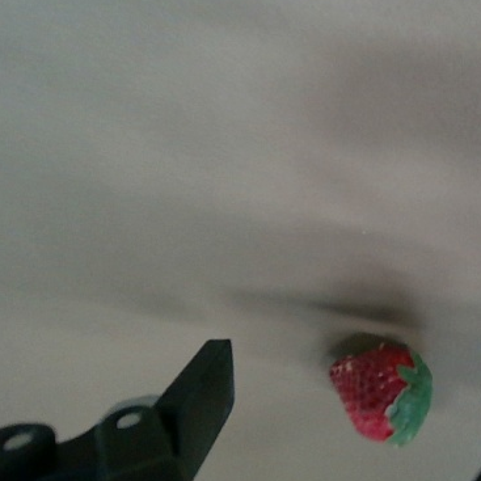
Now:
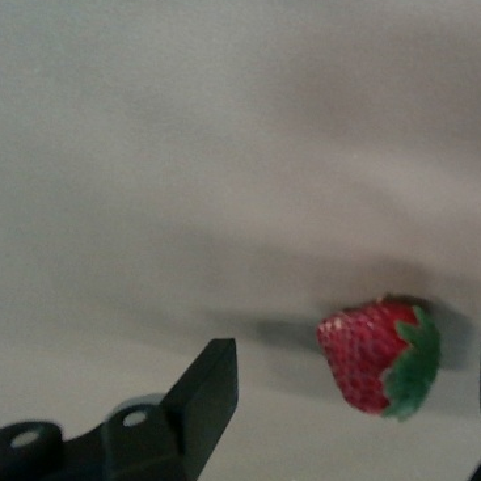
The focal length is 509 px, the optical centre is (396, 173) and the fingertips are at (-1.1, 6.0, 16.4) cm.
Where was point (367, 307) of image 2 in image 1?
[372, 351]
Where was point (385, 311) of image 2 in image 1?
[388, 356]
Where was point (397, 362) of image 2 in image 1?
[399, 399]
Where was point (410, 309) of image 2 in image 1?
[408, 354]
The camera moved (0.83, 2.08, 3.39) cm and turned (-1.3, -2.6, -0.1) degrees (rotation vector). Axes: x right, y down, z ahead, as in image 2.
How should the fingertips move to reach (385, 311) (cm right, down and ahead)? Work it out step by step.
In image 1: (388, 356)
Lens distortion: small
Without the rotation = (388, 356) rotated by (1.3, 2.6, 0.1) degrees = (411, 343)
Parallax in y = 343 - 311 = 32 px
Pixels from centre = 343 - 173 = 170 px
Depth = (focal length * move down - pixels from centre * move ahead) / parallax = (509 * 2.08 - 170 * 3.39) / 32 = (1058.72 - 576.3) / 32 = 482.42 / 32 = 15.1 cm
Right of the camera = (x - centre x) * depth / focal length = (385 - 396) * 15.1 / 509 = -0.3 cm
Down from the camera = (y - centre y) * depth / focal length = (311 - 173) * 15.1 / 509 = 4.1 cm
From the fingertips = (right, down, depth) - fingertips = (-0.3, 4.1, 15.1) - (-1.1, 6.0, 16.4) = (0.8, -1.9, -1.3) cm
If I closed now, would that point be between the fingertips? no
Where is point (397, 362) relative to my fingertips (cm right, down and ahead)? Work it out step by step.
In image 1: (399, 399)
Lens distortion: small
Without the rotation = (399, 399) rotated by (1.3, 2.6, 0.1) degrees = (422, 386)
Parallax in x = 422 - 397 = 25 px
Pixels from centre = 422 - 396 = 26 px
Depth = (focal length * move right - pixels from centre * move ahead) / parallax = (509 * 0.83 - 26 * 3.39) / 25 = (422.47 - 88.14) / 25 = 334.33 / 25 = 13.4 cm
Right of the camera = (x - centre x) * depth / focal length = (397 - 396) * 13.4 / 509 = 0.0 cm
Down from the camera = (y - centre y) * depth / focal length = (362 - 173) * 13.4 / 509 = 5.0 cm
From the fingertips = (right, down, depth) - fingertips = (0.0, 5.0, 13.4) - (-1.1, 6.0, 16.4) = (1.1, -1.0, -3.0) cm
If I closed now, would that point be between the fingertips? maybe
